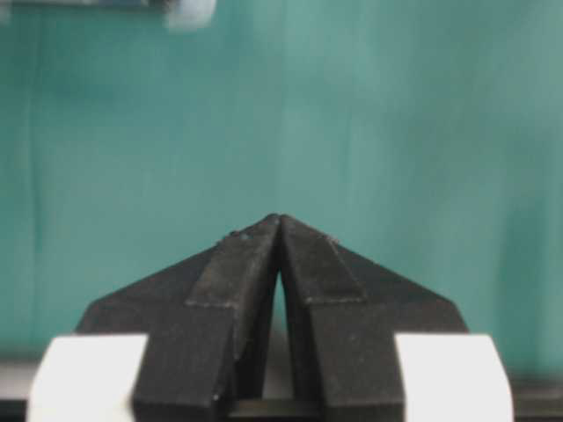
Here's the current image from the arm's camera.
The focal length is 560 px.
When the spot at pixel (157, 331) and the spot at pixel (498, 203) are compared by camera distance, the farther is the spot at pixel (498, 203).
When the spot at pixel (513, 227) and the spot at pixel (410, 352) are compared by camera distance, the farther is the spot at pixel (513, 227).
When the spot at pixel (199, 219) and the spot at pixel (107, 406) are compared by camera distance, the farther is the spot at pixel (199, 219).
The distance of the spot at pixel (157, 331) from the spot at pixel (107, 406) is about 20 millimetres.
Seen from the camera, the spot at pixel (149, 403) lies at a depth of 74 millimetres.
